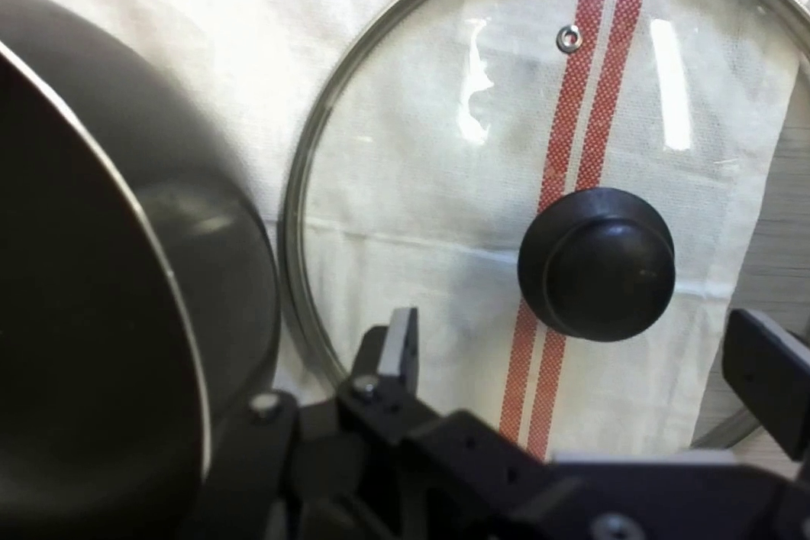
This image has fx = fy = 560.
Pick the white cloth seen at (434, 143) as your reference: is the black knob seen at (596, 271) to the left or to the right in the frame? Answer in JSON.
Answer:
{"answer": "right"}
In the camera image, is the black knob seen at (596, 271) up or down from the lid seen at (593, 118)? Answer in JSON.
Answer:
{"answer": "down"}
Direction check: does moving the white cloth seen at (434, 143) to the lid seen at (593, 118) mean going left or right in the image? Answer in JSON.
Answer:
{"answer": "right"}
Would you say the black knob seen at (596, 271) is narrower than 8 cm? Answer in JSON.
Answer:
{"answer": true}
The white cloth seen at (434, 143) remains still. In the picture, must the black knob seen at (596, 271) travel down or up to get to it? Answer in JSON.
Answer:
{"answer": "up"}
